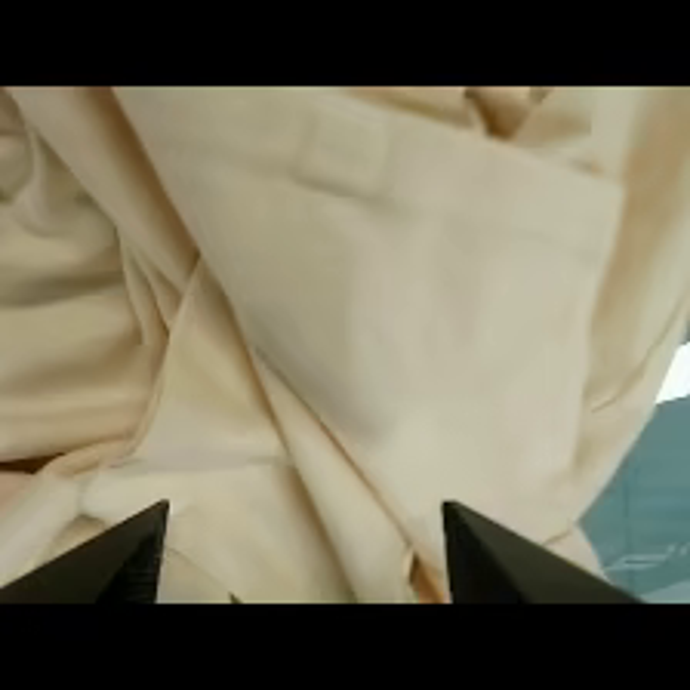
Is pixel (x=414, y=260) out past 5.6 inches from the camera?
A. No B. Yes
B
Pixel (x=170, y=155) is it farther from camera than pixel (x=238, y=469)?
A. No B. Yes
A
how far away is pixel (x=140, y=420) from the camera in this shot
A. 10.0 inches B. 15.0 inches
A
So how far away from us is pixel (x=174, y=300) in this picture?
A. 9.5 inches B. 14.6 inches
A
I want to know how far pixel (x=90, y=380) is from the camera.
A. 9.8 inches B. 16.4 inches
A
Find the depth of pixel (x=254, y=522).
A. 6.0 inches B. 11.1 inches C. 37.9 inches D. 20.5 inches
B
